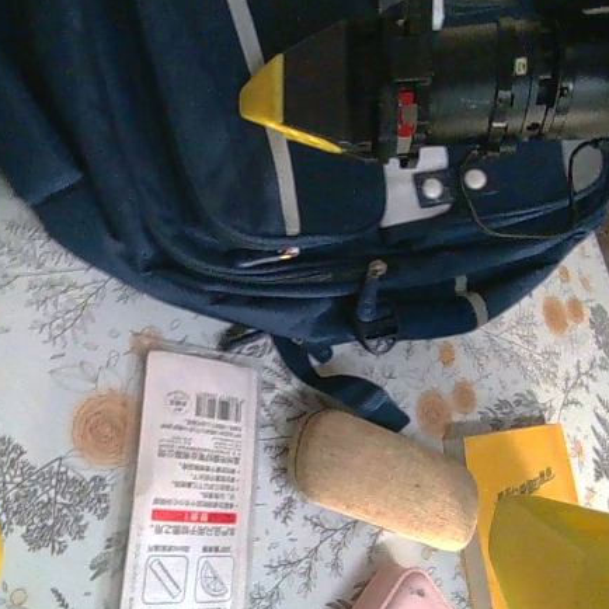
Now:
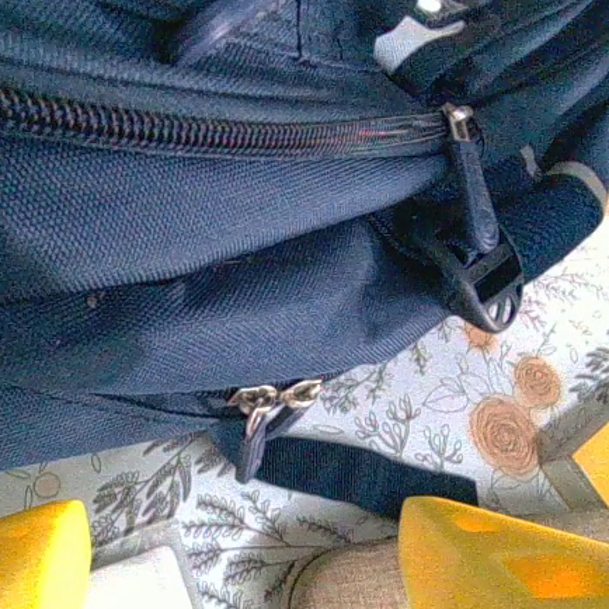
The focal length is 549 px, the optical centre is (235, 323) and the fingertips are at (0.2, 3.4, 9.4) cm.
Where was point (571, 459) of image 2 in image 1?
[461, 440]
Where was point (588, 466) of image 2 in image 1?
[468, 447]
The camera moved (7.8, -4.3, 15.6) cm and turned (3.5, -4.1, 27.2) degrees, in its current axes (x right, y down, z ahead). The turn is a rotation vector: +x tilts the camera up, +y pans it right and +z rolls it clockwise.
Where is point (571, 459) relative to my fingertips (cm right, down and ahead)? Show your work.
In image 1: (461, 440)
Lens distortion: small
Corrected for the turn = (461, 440) rotated by (-3.5, 4.1, -27.2) degrees = (548, 347)
Shift in y = 347 - 459 = -112 px
Pixels from centre = 347 - 323 = 24 px
Depth = (focal length · move down - pixels from centre · move ahead) / shift = (549 · (-4.3) - 24 · 15.6) / (-112) = (-2360.7 - 374.4) / (-112) = -2735.1 / (-112) = 24.4 cm
Right of the camera ≈ 15.2 cm
Down from the camera ≈ 6.1 cm
Offset = (right, down, depth) - fingertips = (15.2, 6.1, 24.4) - (0.2, 3.4, 9.4) = (15.0, 2.7, 15.0) cm
Between the fingers? no
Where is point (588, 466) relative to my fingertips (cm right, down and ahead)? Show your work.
In image 1: (468, 447)
Lens distortion: small
Corrected for the turn = (468, 447) rotated by (-3.5, 4.1, -27.2) degrees = (558, 351)
Shift in y = 351 - 466 = -115 px
Pixels from centre = 351 - 323 = 28 px
Depth = (focal length · move down - pixels from centre · move ahead) / shift = (549 · (-4.3) - 28 · 15.6) / (-115) = (-2360.7 - 436.8) / (-115) = -2797.5 / (-115) = 24.3 cm
Right of the camera ≈ 15.9 cm
Down from the camera ≈ 6.4 cm
Offset = (right, down, depth) - fingertips = (15.9, 6.4, 24.3) - (0.2, 3.4, 9.4) = (15.7, 3.0, 14.9) cm
Between the fingers? no
